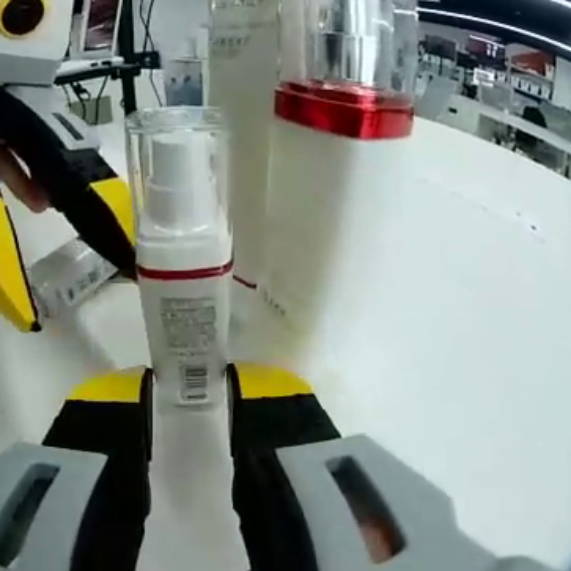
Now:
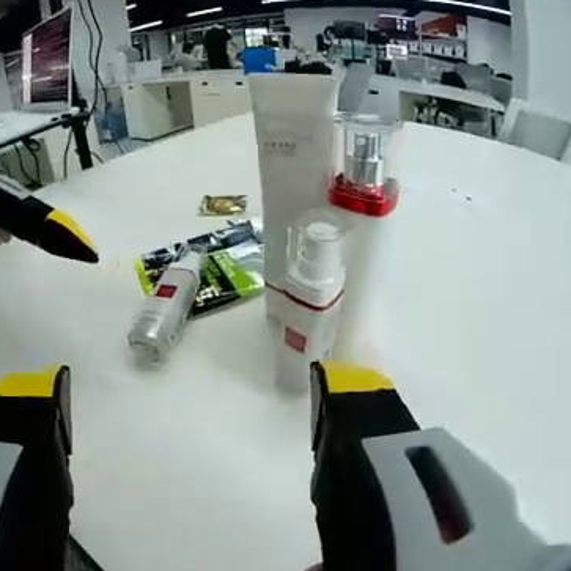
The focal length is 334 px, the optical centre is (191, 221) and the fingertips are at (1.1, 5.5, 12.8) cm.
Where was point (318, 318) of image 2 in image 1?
[188, 297]
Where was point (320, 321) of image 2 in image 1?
[200, 306]
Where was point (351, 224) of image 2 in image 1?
[300, 146]
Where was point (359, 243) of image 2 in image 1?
[322, 191]
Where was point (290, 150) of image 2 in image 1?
[240, 48]
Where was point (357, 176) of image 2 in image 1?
[326, 68]
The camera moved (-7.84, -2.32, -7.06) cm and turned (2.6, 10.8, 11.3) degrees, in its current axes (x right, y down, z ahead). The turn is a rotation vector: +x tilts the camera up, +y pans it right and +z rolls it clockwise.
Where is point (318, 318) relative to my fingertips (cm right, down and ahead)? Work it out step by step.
Same point in image 1: (188, 297)
Lens distortion: large, but it has little effect on this depth
Without the rotation = (188, 297) rotated by (-2.6, -10.8, -11.3) degrees = (141, 320)
Shift in x = 141 - 318 = -177 px
Pixels from centre = 141 - 191 = -50 px
Depth = (focal length * move right - pixels from centre * move ahead) / shift = (334 * (-7.84) - (-50) * (-7.06)) / (-177) = (-2618.56 - 353) / (-177) = -2971.56 / (-177) = 16.8 cm
Right of the camera: about 7.0 cm
Down from the camera: about 5.3 cm
From the fingertips = (right, down, depth) - fingertips = (7.0, 5.3, 16.8) - (1.1, 5.5, 12.8) = (5.9, -0.2, 4.0) cm
Between the fingers? no
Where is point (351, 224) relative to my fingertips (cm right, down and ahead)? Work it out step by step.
Same point in image 1: (300, 146)
Lens distortion: too large to triangulate
Depth by eye: about 16.8 cm
Right of the camera: about 8.8 cm
Down from the camera: about 0.1 cm
From the fingertips = (right, down, depth) - fingertips = (8.8, 0.1, 16.8) - (1.1, 5.5, 12.8) = (7.7, -5.4, 4.0) cm
Between the fingers? no
